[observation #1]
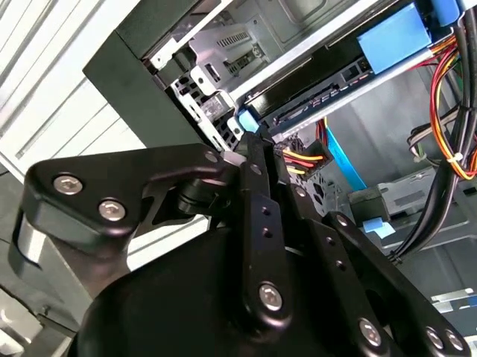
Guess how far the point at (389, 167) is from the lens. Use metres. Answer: 0.329m.
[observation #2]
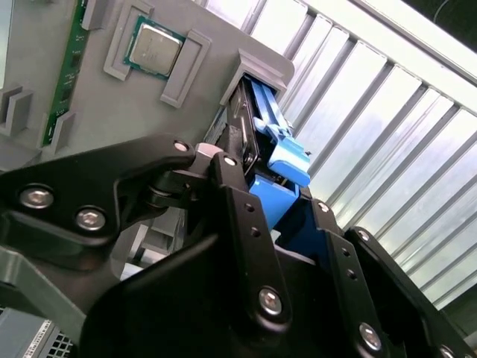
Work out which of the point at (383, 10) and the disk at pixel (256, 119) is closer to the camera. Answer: The disk at pixel (256, 119).
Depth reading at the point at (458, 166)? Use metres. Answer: 0.294m.
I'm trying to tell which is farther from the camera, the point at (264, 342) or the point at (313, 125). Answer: The point at (313, 125).
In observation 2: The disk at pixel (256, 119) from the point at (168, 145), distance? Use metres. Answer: 0.051m.
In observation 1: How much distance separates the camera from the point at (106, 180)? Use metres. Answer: 0.078m.
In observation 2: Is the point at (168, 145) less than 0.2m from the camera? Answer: Yep.
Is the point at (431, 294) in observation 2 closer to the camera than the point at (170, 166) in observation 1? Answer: Nope.
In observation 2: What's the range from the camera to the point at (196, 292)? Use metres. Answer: 0.065m.
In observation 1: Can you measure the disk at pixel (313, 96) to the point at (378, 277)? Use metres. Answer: 0.102m.
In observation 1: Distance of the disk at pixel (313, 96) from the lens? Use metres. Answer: 0.163m.
